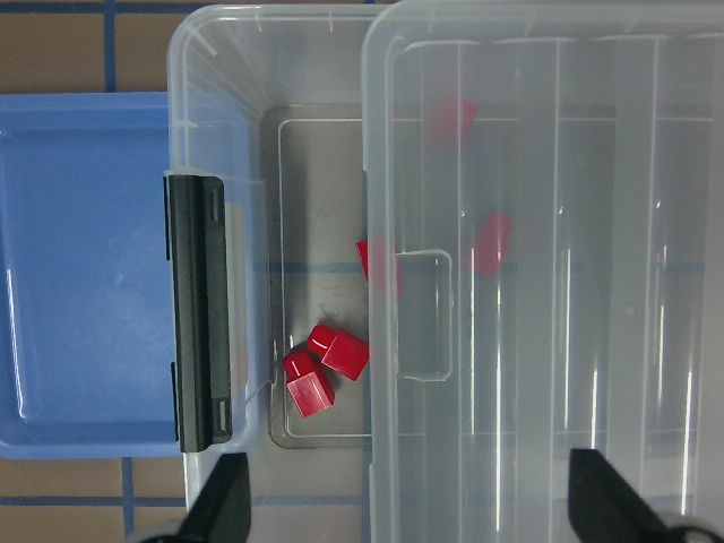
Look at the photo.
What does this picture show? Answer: It shows a partly covered clear bin holding small red blocks, beside a blue tray, seen from above with gripper fingers in view.
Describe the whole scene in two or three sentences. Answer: A clear plastic bin with a black latch sits on a brown surface marked with dark blue grid lines, next to a blue tray. A translucent ribbed lid covers the right part of the bin, and several small red objects lie inside. Two dark gripper fingers show at the bottom edge of the photo.
So how far away from us is the red blocks located at (350, 355) in this picture? Answer: 0.469 metres from the camera.
If I'm looking through this camera, how far away is pixel (266, 471)? Answer: 0.514 metres.
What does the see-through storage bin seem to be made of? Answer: Clear plastic
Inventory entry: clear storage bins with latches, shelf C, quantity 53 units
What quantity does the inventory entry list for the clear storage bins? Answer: The entry lists 53 units.
